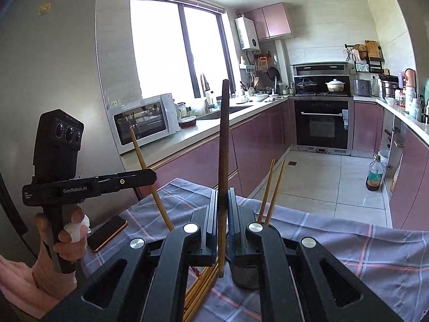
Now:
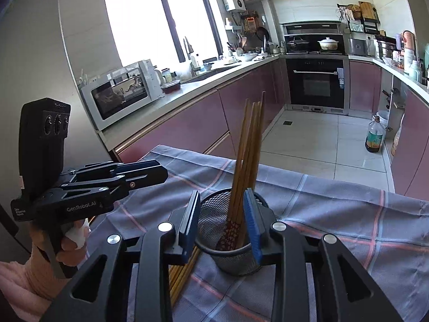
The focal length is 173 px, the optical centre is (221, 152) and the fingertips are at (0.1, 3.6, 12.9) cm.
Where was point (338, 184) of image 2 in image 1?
[335, 221]
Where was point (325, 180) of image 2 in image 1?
[325, 218]
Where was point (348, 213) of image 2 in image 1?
[341, 243]
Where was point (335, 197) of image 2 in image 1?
[331, 230]
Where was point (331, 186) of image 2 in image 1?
[328, 222]
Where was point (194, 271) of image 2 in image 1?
[214, 286]
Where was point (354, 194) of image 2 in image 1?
[346, 228]
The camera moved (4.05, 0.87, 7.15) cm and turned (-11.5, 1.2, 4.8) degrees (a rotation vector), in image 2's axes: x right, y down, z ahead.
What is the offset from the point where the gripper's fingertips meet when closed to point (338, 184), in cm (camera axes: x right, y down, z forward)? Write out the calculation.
Match in image 1: (335, 221)
Lens distortion: too large to triangulate
Depth by eye ≈ 25.5 cm
Right of the camera ≈ 21.2 cm
Down from the camera ≈ 5.8 cm
From the fingertips = (right, down, depth) - fingertips = (21.2, 5.8, 25.5) - (0.1, 3.6, 12.9) = (21.1, 2.2, 12.6) cm
Would the fingertips close on that exact spot? no
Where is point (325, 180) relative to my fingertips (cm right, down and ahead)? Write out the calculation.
Match in image 1: (325, 218)
Lens distortion: too large to triangulate
Depth by eye ≈ 27.5 cm
Right of the camera ≈ 19.3 cm
Down from the camera ≈ 5.2 cm
From the fingertips = (right, down, depth) - fingertips = (19.3, 5.2, 27.5) - (0.1, 3.6, 12.9) = (19.2, 1.6, 14.6) cm
Would the fingertips close on that exact spot? no
